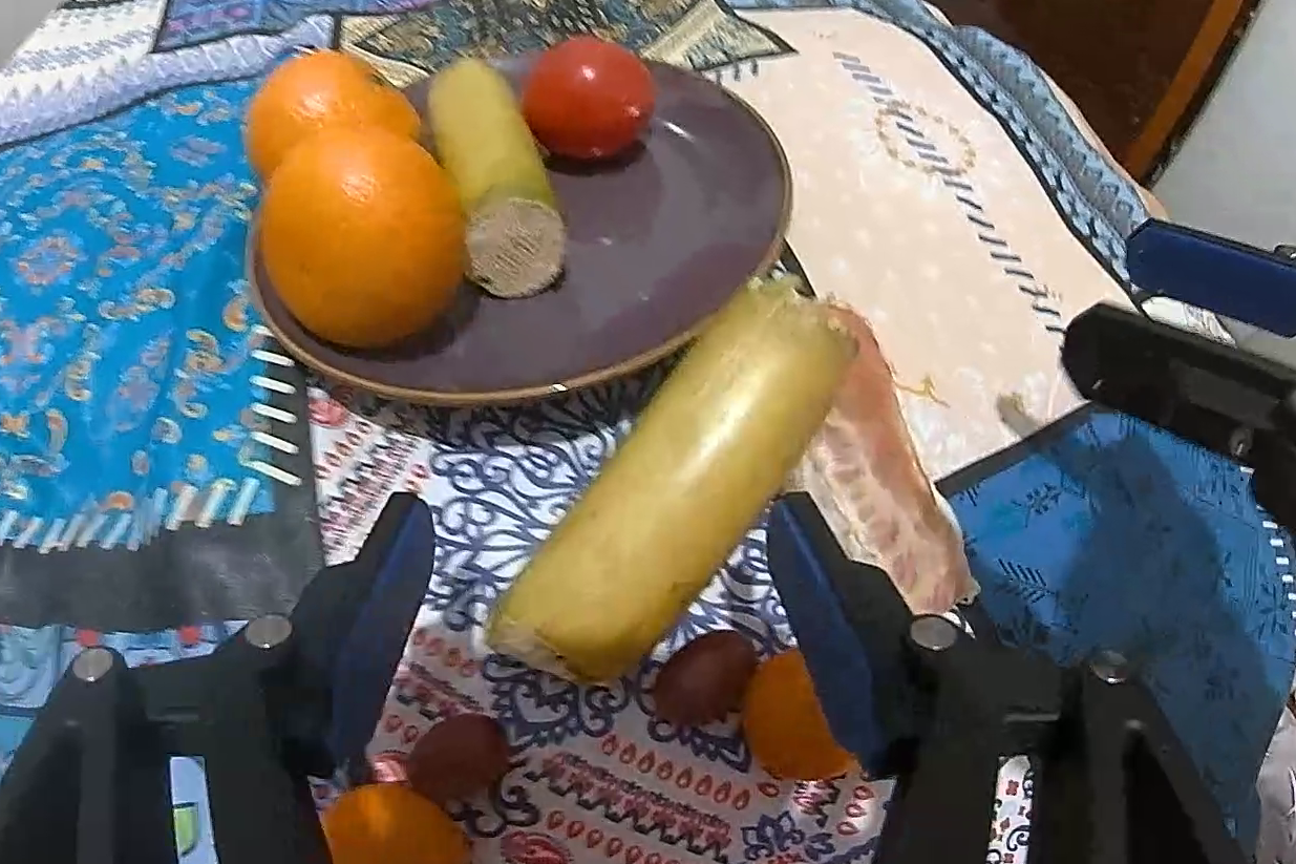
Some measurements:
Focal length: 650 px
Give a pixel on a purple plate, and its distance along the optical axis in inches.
[684, 251], 8.3 inches

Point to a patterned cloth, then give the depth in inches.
[77, 293], 7.6 inches

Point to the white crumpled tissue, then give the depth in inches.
I don't see a white crumpled tissue.

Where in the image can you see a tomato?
[588, 96]

